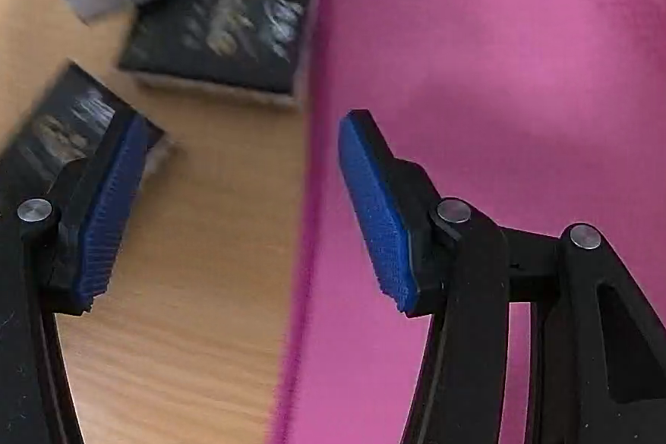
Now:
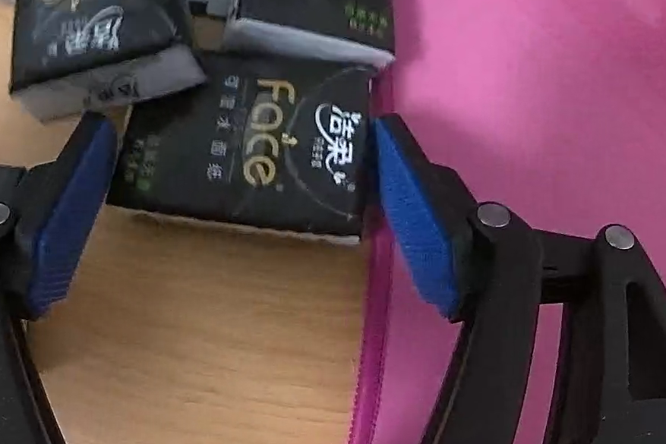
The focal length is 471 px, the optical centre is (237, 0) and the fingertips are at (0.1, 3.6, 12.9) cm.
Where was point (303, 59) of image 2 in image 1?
out of view
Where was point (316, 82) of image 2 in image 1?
out of view
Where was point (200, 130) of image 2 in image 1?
[181, 12]
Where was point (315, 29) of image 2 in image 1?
out of view
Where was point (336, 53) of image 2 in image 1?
out of view
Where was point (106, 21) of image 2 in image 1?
out of view
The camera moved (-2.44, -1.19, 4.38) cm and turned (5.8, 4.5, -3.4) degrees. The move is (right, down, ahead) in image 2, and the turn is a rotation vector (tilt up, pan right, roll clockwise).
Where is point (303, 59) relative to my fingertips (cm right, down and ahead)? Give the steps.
In image 1: out of view, so can't triangulate
Estimated depth ≈ 12.2 cm
Right of the camera = (x - centre x) * depth / focal length = (303 - 237) * 12.2 / 471 = 1.7 cm
Down from the camera = (y - centre y) * depth / focal length = (59 - 0) * 12.2 / 471 = 1.5 cm
From the fingertips = (right, down, depth) - fingertips = (1.7, 1.5, 12.2) - (0.1, 3.6, 12.9) = (1.6, -2.1, -0.7) cm
Is that point where the fingertips would close? no
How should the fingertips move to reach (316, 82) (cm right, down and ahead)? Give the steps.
In image 1: out of view, so can't triangulate
Estimated depth ≈ 11.8 cm
Right of the camera = (x - centre x) * depth / focal length = (316 - 237) * 11.8 / 471 = 2.0 cm
Down from the camera = (y - centre y) * depth / focal length = (82 - 0) * 11.8 / 471 = 2.1 cm
From the fingertips = (right, down, depth) - fingertips = (2.0, 2.1, 11.8) - (0.1, 3.6, 12.9) = (1.9, -1.5, -1.1) cm
Is that point where the fingertips would close? maybe
